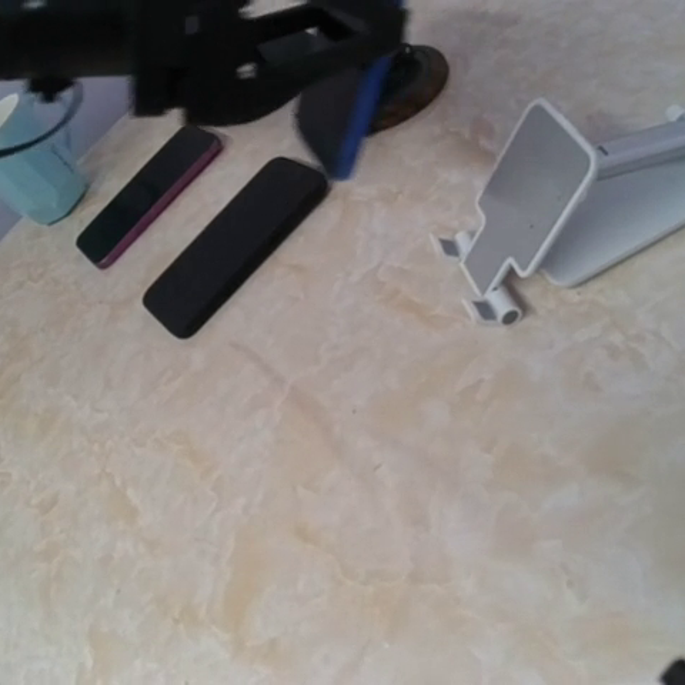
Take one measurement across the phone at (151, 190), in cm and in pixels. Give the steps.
True size ≈ 14.5 cm
Opposite edges: (87, 257), (207, 133)
Size in the image = sqrt((207 - 87)^2 + (257 - 133)^2) = 173 px
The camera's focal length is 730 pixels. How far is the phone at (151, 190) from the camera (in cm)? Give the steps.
Distance from the camera = focal length * true size / size in the image = 730 * 14.5 / 173 = 61.2 cm
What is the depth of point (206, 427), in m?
0.412
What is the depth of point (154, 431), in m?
0.432
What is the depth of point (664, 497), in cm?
26.5
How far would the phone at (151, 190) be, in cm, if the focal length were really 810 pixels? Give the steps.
Distance from the camera = focal length * true size / size in the image = 810 * 14.5 / 173 = 67.9 cm
